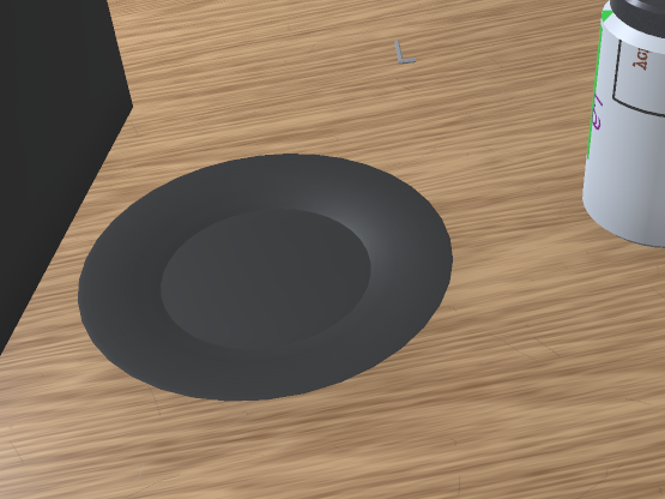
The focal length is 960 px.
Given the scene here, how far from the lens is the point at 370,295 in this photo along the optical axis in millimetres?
523

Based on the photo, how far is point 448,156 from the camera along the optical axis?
629mm

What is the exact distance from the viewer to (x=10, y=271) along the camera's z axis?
0.527 m

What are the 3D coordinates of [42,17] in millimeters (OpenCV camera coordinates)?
(-172, -138, 561)

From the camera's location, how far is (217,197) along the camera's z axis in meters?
0.598

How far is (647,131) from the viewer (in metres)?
0.495

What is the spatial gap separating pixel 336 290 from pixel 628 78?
186 millimetres

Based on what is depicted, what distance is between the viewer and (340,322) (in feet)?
1.676

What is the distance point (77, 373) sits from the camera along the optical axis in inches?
19.78

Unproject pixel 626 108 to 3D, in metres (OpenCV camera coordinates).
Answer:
(0.149, -0.072, 0.497)

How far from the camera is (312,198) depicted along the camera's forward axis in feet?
1.947

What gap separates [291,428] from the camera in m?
0.463

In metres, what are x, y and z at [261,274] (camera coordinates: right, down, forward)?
(-0.041, 0.014, 0.547)
